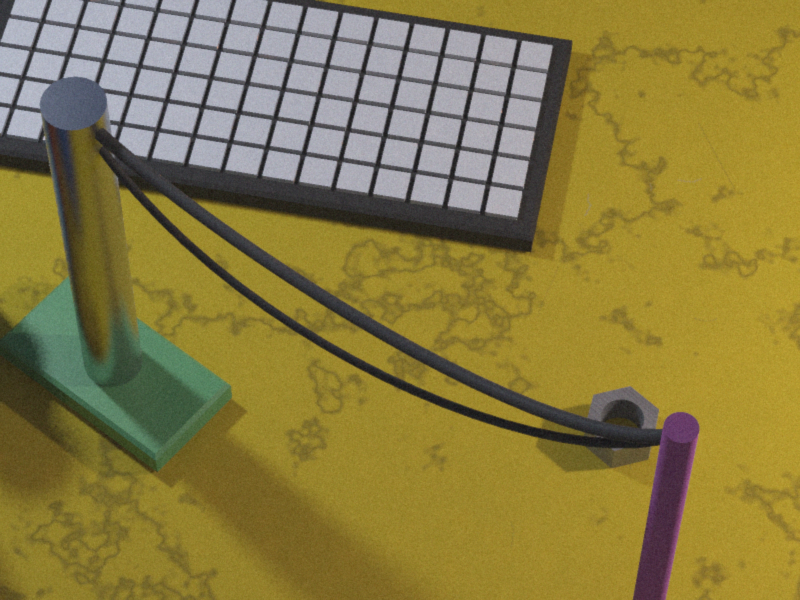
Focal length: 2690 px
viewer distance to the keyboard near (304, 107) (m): 1.4
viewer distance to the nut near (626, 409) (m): 1.3
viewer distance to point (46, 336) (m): 1.3
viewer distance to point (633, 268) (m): 1.3
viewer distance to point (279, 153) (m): 1.4
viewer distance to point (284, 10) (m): 1.4
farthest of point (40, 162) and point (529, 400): point (40, 162)
